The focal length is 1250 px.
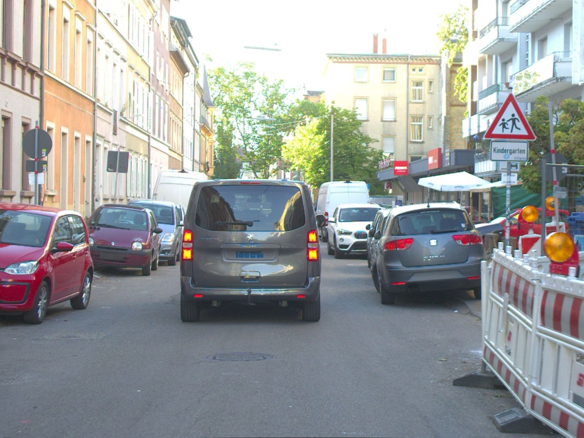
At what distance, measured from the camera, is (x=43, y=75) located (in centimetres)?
3276

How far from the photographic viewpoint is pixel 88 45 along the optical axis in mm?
41227

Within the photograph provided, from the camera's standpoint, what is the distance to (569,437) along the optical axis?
7.90 meters

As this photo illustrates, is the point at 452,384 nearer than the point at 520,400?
No

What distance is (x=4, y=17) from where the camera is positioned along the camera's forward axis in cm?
2825

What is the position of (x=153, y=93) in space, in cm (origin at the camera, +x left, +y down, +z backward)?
(669, -602, -6019)

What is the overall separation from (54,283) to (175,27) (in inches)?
2295

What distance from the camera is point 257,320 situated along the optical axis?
17022 mm

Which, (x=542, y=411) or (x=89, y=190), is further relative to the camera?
(x=89, y=190)

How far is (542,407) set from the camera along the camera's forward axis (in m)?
8.54

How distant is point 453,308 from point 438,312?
2.78ft

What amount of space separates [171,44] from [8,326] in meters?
56.7

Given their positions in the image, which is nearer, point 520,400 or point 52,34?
point 520,400

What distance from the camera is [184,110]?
79.9m

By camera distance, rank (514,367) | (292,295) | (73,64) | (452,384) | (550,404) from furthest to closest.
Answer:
(73,64) → (292,295) → (452,384) → (514,367) → (550,404)

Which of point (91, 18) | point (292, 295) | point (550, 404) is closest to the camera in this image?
point (550, 404)

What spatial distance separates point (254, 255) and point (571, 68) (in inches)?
1123

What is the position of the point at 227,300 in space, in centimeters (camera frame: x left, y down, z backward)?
(79, 101, -1550)

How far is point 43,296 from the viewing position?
52.3ft

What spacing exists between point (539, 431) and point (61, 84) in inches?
1143

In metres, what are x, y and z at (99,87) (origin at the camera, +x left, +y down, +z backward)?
(6.74, -4.58, -43.75)

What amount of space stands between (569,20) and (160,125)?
25.2 meters

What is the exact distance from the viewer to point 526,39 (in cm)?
5261
